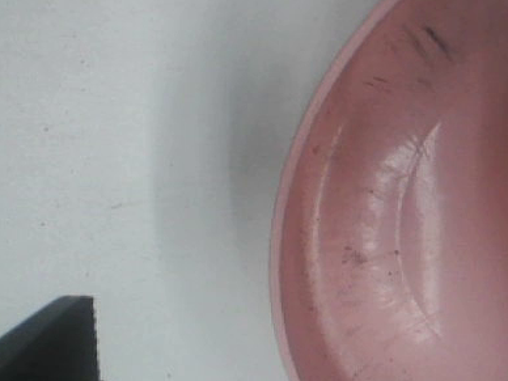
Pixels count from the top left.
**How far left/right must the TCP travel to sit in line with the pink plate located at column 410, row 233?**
Right: 35 mm

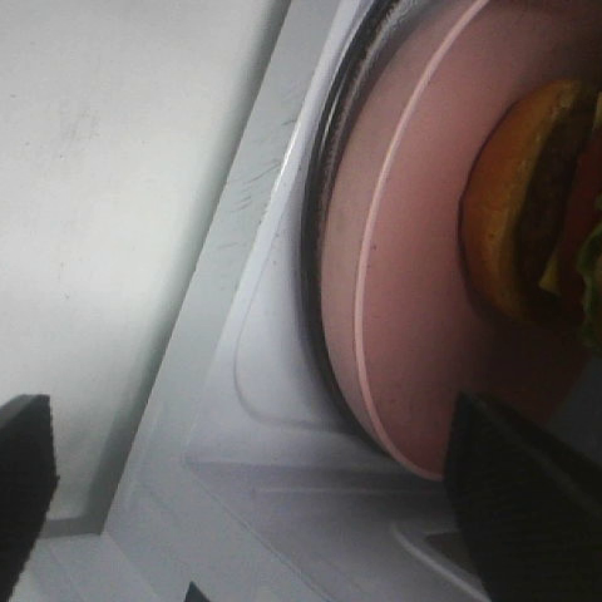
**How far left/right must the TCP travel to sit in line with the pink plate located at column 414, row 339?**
Right: 71 mm

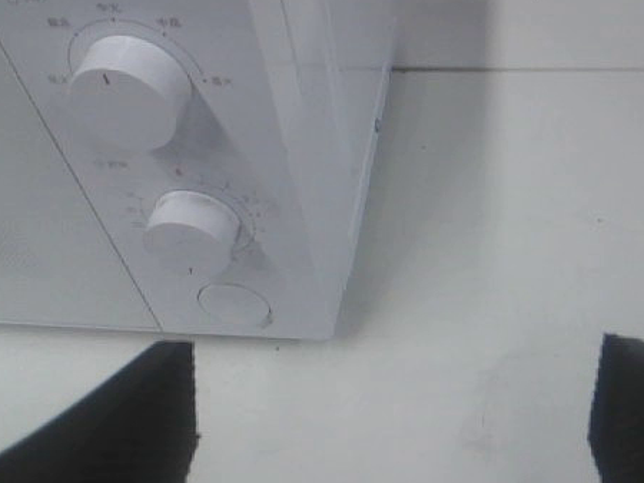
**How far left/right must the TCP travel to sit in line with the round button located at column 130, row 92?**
Left: 85 mm

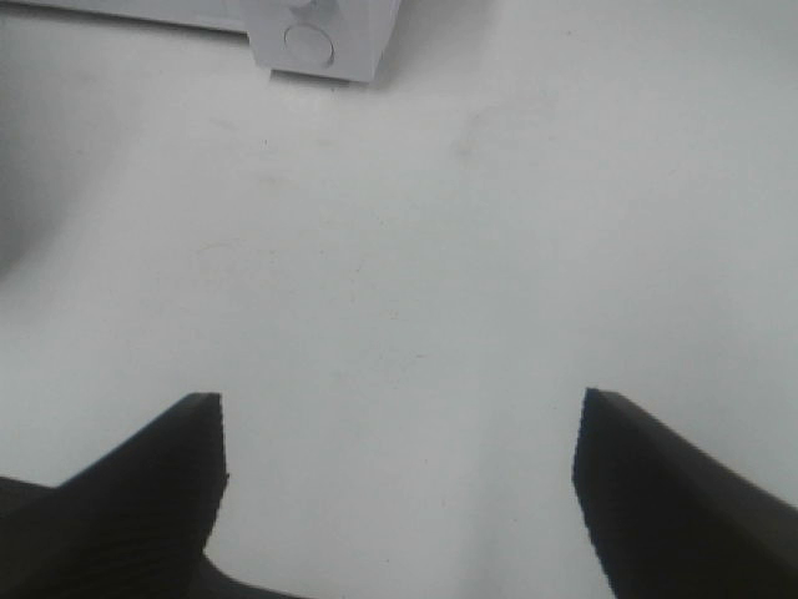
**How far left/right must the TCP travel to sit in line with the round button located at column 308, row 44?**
Left: 58 mm

